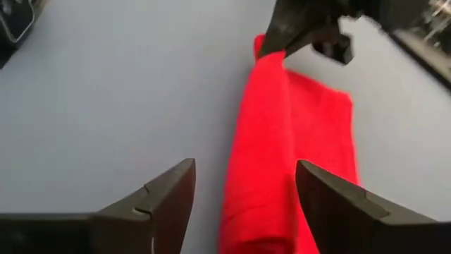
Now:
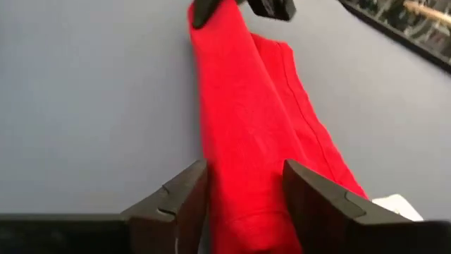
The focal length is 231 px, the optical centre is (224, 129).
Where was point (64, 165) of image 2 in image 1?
[96, 177]
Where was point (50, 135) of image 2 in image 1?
[89, 149]
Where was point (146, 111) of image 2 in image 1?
[168, 135]
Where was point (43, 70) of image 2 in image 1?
[91, 90]
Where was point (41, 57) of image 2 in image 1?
[91, 77]
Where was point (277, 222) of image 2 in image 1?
moved
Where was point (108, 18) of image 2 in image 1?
[151, 40]
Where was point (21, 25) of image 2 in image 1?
[81, 46]
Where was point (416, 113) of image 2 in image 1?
[440, 163]
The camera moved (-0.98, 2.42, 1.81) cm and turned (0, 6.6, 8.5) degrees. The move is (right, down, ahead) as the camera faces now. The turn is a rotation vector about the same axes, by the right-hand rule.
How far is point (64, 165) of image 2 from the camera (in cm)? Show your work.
In image 1: (96, 177)
Lens distortion: small
Without the rotation = (96, 177) rotated by (0, -6.6, -8.5) degrees = (68, 202)
Parallax in y = 202 - 165 = 37 px
Pixels from centre = 202 - 129 = 73 px
Depth = (focal length × move down - pixels from centre × move ahead) / parallax = (231 × 2.42 - 73 × 1.81) / 37 = (559.02 - 132.13) / 37 = 426.89 / 37 = 11.5 cm
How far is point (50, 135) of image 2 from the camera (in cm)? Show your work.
In image 1: (89, 149)
Lens distortion: small
Without the rotation = (89, 149) rotated by (0, -6.6, -8.5) degrees = (56, 174)
Parallax in y = 174 - 135 = 39 px
Pixels from centre = 174 - 129 = 45 px
Depth = (focal length × move down - pixels from centre × move ahead) / parallax = (231 × 2.42 - 45 × 1.81) / 39 = (559.02 - 81.45) / 39 = 477.57 / 39 = 12.2 cm
